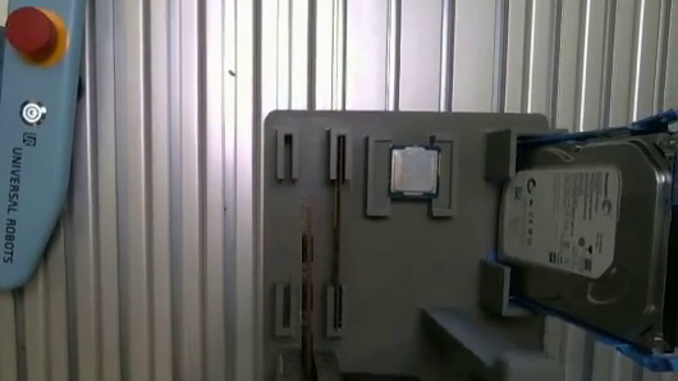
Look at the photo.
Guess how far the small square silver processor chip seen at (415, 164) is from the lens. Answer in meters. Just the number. 0.351
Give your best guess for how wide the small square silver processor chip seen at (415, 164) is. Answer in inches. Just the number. 1.3
